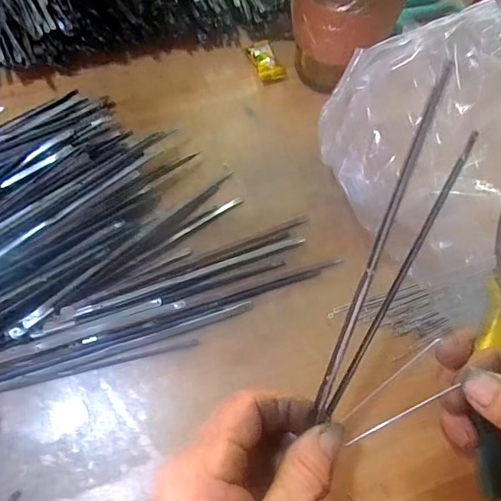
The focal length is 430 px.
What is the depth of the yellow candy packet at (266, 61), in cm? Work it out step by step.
Opposite edges: (255, 42), (276, 82)
Physical span ≈ 4.0 cm
Span in the image = √((276 − 255)² + (82 − 42)²) = 45 px
Depth = focal length × physical span ÷ span in the image = 430 × 4.0 ÷ 45 = 38.2 cm
